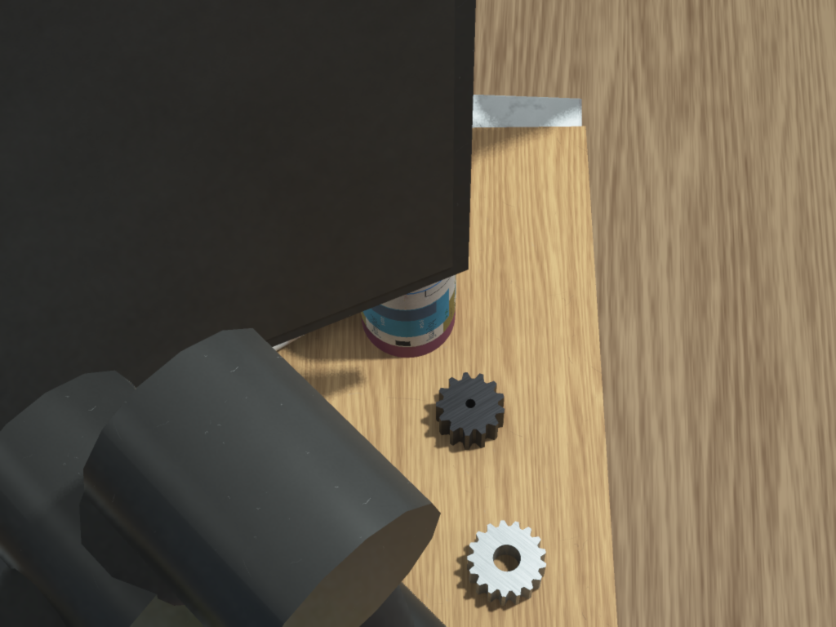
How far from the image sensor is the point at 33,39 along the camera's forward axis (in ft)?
1.61

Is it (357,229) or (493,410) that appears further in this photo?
(493,410)

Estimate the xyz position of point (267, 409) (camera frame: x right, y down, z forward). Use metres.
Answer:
(-0.040, 0.025, 0.401)

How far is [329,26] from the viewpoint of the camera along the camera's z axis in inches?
21.63

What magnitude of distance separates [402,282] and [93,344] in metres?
0.16

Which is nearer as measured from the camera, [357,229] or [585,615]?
[357,229]

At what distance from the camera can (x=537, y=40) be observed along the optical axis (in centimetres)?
172.8

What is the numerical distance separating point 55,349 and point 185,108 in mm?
159

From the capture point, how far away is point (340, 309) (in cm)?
74.4

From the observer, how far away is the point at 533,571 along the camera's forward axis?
811 millimetres

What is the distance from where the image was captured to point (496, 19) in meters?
1.74

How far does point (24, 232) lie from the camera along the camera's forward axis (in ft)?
1.90

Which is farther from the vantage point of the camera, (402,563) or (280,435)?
(402,563)

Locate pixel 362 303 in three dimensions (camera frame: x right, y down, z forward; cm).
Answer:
(-2.7, -0.5, 75.0)

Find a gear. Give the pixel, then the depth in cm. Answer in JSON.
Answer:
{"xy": [469, 411], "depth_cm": 84.9}

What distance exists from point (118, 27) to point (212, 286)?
19.0cm

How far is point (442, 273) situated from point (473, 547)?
15.9cm

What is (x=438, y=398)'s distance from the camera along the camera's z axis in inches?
34.03
